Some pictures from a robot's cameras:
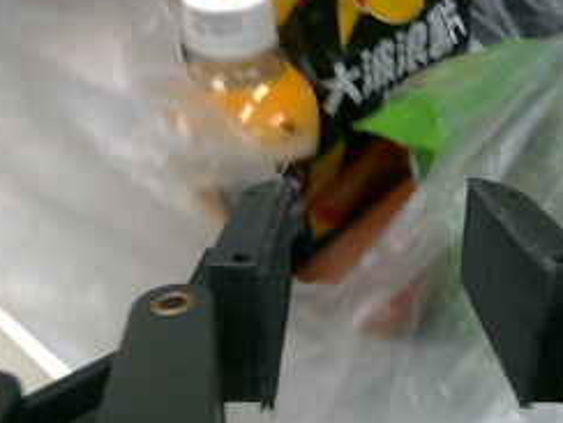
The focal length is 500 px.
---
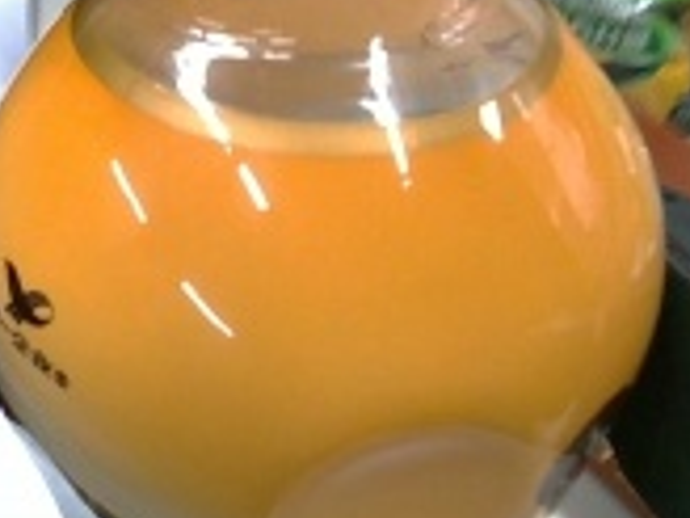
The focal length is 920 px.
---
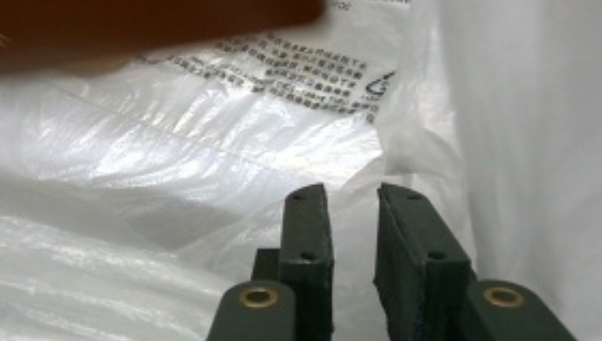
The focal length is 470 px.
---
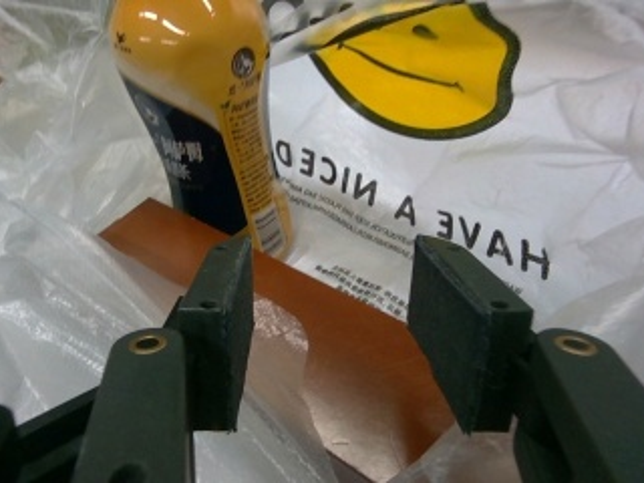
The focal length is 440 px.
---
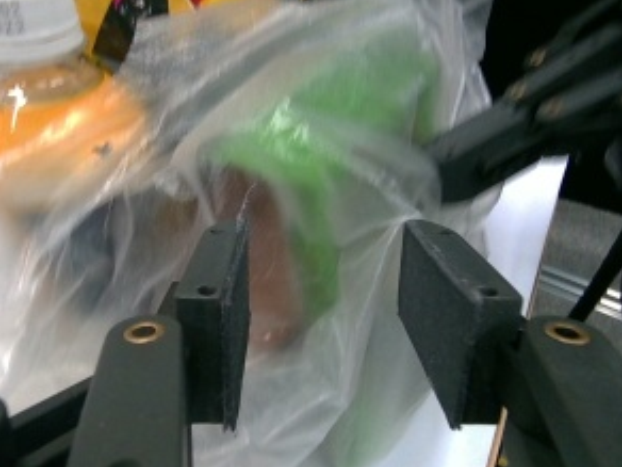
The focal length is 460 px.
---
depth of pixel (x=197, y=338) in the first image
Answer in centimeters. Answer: 6.3cm
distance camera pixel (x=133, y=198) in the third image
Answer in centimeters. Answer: 16.9cm
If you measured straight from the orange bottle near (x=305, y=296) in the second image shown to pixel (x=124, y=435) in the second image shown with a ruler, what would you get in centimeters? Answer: 1.7cm
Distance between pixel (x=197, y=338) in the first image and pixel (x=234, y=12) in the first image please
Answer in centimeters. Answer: 12.4cm
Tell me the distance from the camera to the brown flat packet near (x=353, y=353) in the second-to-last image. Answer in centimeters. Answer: 14.1cm
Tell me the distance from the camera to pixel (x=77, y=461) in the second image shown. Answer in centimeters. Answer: 6.9cm
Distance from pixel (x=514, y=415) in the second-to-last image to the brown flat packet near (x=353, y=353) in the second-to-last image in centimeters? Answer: 7.0cm
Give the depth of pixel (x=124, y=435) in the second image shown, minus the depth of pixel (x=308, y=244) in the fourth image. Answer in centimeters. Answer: -17.4cm
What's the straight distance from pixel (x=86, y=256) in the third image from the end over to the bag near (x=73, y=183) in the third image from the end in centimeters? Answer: 3.2cm
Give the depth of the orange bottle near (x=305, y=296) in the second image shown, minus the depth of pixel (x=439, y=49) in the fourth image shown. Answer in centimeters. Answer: -12.9cm
